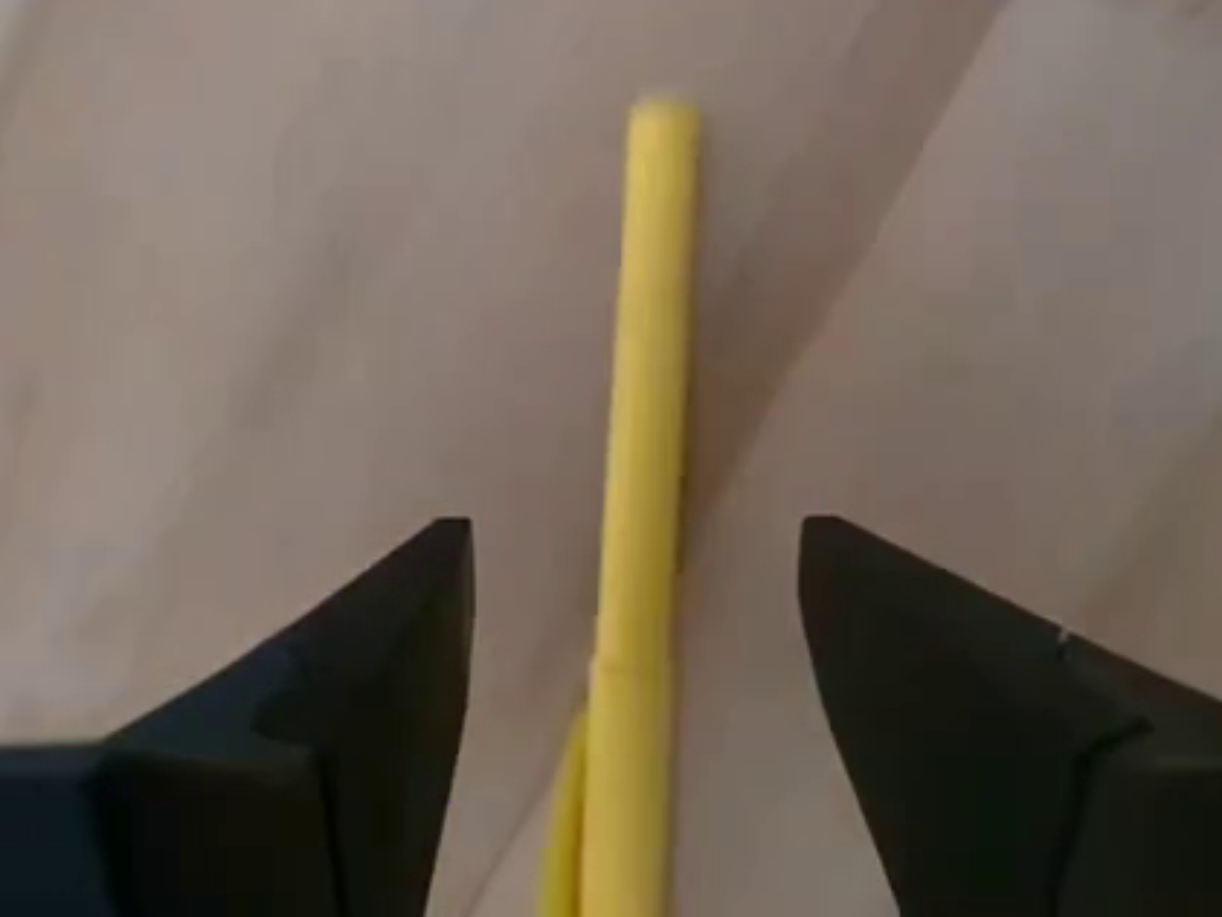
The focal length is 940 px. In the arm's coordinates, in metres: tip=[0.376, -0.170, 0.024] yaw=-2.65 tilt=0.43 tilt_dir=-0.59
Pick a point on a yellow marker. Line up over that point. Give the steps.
Yellow marker: pixel (645, 425)
Spot straight below the gripper: (664, 545)
Offset right in the picture ~ -0.002 m
Offset up in the picture ~ 0.017 m
Picture right, in the arm's axes = (cos(yaw), sin(yaw)) = (cos(-2.65), sin(-2.65)) = (-0.882, -0.472)
Picture up, in the arm's axes = (-sin(yaw), cos(yaw)) = (0.472, -0.882)
Move = offset right * picture right + offset up * picture up = -0.002 * (-0.882, -0.472) + 0.017 * (0.472, -0.882) = (0.010, -0.014) m
Target = tip + move = (0.376, -0.170) + (0.010, -0.014) = (0.386, -0.184) m
Length of the move = sqrt(0.010**2 + (-0.014)**2) = 0.017 m
Lined up to begin with (within 0.02 m)? 0.017 < 0.02, so yes
